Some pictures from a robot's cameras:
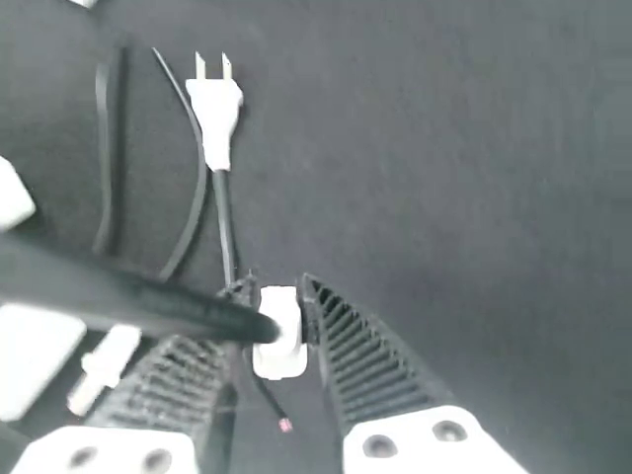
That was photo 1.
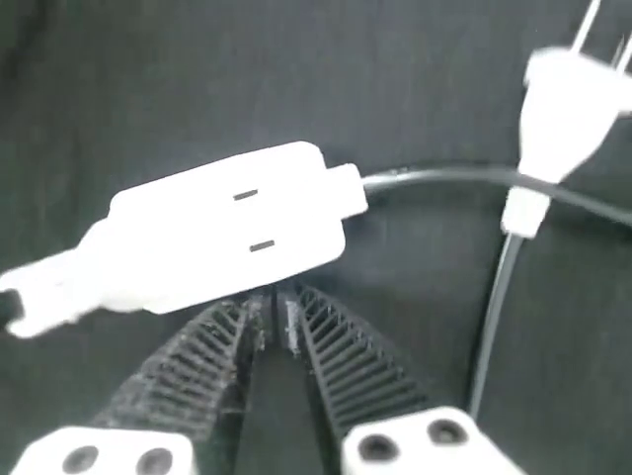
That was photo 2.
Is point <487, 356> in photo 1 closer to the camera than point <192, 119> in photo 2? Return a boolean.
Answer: false
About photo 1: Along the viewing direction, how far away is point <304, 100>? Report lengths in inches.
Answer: 8.8
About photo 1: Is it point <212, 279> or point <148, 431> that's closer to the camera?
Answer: point <148, 431>
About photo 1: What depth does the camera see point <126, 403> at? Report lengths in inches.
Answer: 3.3
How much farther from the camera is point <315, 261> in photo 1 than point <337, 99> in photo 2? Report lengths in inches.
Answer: 3.7
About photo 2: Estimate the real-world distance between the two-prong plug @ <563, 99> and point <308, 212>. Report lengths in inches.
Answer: 2.6
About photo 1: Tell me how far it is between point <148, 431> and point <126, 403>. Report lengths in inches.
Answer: 0.4
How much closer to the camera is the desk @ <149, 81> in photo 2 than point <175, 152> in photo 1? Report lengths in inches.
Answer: 4.1
